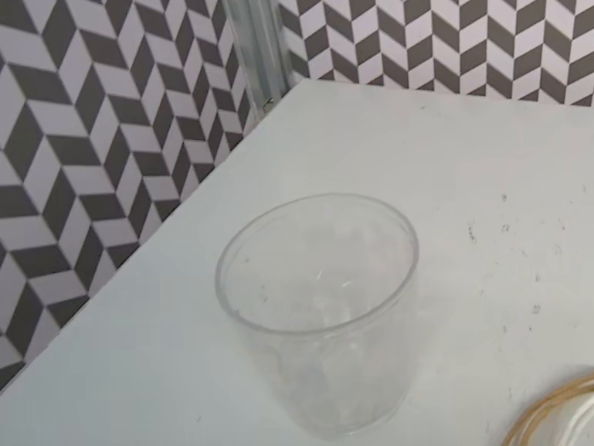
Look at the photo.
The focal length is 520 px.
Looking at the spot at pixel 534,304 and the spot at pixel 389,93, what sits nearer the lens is the spot at pixel 534,304.
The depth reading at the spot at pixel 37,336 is 15.0 in.
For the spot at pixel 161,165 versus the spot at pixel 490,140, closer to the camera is the spot at pixel 490,140.
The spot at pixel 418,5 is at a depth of 17.5 in.
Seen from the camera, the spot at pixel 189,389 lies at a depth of 11.0 in.
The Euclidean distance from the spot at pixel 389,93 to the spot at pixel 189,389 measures 11.4 in.
